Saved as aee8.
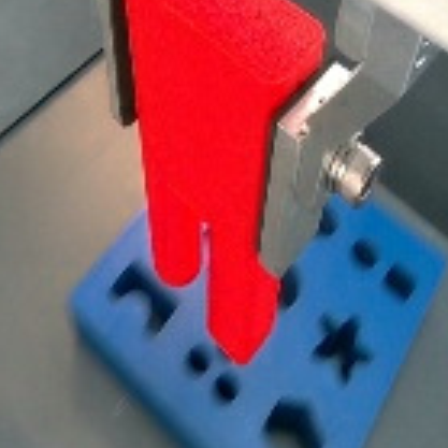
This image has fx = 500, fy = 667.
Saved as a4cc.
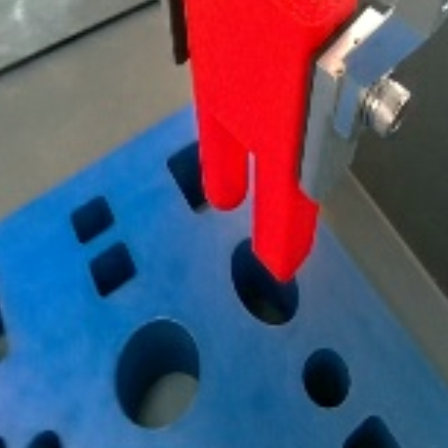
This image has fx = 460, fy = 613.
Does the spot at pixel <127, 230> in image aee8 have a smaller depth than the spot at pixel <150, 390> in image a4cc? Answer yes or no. No
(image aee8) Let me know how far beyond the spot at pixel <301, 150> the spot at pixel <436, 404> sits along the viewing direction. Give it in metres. 0.328 m
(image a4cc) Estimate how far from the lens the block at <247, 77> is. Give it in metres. 0.125 m
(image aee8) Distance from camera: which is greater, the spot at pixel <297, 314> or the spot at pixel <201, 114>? The spot at pixel <297, 314>
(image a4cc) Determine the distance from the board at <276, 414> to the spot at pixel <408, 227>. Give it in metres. 0.149 m
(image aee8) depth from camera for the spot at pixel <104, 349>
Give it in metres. 0.392 m
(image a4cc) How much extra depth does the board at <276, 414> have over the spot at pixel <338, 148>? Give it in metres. 0.094 m
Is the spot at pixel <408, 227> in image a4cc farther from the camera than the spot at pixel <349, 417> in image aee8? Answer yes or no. No
